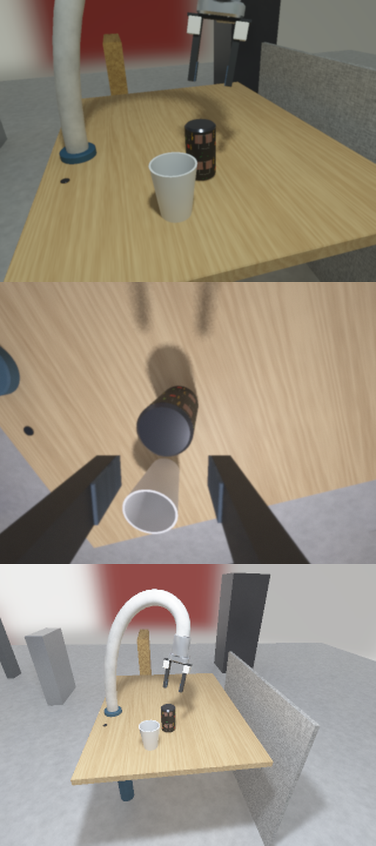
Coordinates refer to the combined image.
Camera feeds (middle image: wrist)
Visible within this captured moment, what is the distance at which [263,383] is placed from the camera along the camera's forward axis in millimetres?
296

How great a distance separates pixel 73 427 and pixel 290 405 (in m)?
0.390

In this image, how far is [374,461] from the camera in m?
0.322

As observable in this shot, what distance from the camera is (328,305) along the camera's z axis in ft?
0.830

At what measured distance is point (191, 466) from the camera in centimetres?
36.2

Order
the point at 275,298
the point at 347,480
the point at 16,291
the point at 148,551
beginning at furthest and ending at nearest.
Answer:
the point at 148,551 > the point at 347,480 > the point at 16,291 > the point at 275,298

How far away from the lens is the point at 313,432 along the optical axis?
0.315m

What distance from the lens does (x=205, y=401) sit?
315 millimetres

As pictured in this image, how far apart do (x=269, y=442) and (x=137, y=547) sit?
153.3 centimetres

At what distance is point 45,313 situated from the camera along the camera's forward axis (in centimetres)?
29.3

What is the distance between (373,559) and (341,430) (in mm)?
1634

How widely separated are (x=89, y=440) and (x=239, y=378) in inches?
11.86

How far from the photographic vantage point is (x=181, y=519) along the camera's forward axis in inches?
16.19

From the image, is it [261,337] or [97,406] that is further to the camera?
[97,406]

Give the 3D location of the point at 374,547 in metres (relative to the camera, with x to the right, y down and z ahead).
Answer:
(1.213, 0.803, 1.211)

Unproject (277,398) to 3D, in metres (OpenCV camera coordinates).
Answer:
(0.145, -0.039, 0.302)

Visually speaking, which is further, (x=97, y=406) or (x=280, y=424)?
(x=97, y=406)
